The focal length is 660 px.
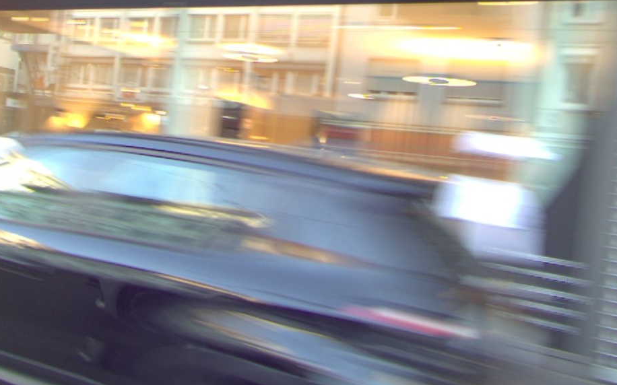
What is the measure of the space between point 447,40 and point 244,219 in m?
6.24

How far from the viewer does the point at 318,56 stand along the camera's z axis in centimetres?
1029

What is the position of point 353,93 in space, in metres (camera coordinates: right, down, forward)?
(0.98, -2.11, 14.91)

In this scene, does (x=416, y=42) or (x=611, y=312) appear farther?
(x=416, y=42)

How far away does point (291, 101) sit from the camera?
60.8 feet

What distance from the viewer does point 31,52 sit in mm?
10296

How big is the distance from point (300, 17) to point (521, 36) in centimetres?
245

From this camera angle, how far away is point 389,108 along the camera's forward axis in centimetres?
1171

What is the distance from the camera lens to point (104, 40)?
35.4 feet

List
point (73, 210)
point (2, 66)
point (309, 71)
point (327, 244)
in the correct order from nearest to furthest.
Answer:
point (327, 244) → point (73, 210) → point (2, 66) → point (309, 71)

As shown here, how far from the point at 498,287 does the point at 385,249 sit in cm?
62

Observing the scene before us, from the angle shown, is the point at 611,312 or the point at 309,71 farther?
the point at 309,71

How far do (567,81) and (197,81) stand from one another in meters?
3.93

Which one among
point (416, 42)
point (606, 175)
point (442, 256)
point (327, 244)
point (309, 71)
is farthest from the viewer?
point (309, 71)

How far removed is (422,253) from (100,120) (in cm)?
1058

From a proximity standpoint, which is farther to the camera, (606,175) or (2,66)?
(2,66)

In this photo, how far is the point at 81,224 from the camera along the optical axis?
9.02 feet

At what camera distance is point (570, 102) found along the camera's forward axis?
5.83 metres

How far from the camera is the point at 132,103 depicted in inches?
494

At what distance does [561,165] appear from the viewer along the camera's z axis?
19.2ft

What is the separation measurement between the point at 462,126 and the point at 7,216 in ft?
29.8

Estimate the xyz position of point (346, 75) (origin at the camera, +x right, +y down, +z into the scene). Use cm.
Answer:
(66, -203, 1200)

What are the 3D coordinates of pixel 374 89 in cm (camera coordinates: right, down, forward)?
(115, -176, 1188)
